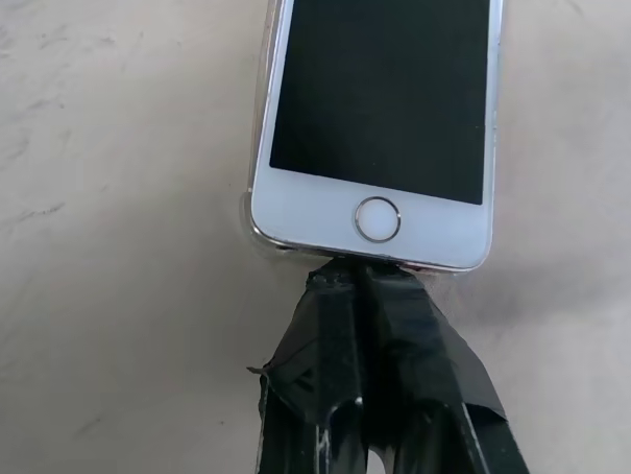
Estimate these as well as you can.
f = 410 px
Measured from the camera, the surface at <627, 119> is 0.123 metres away.
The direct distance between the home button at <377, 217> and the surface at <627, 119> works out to 0.091 metres.
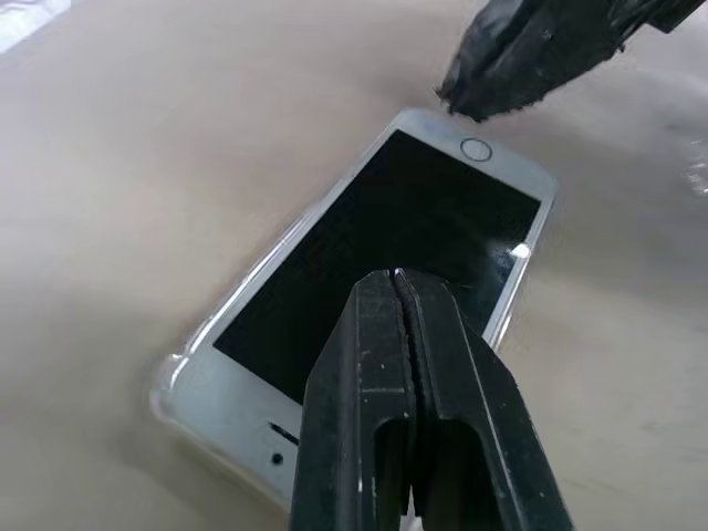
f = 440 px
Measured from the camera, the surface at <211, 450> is 0.085 metres away.
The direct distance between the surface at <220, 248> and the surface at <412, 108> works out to 0.081 metres.
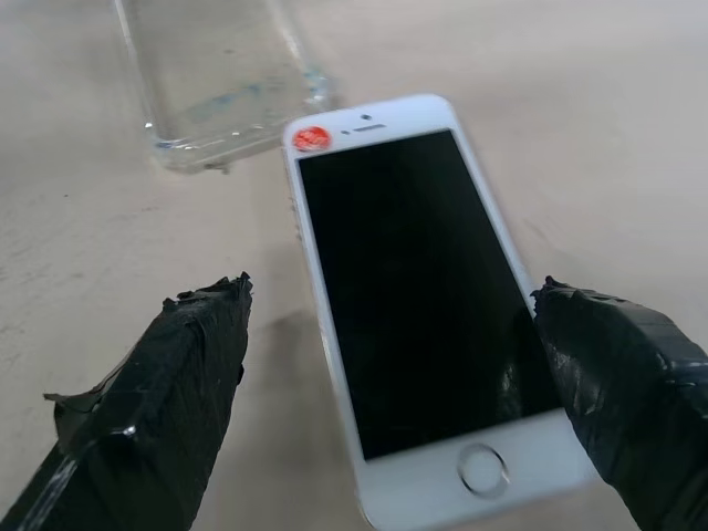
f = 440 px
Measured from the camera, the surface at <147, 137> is 0.152 metres away.
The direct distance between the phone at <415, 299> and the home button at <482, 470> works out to 0.042 metres.
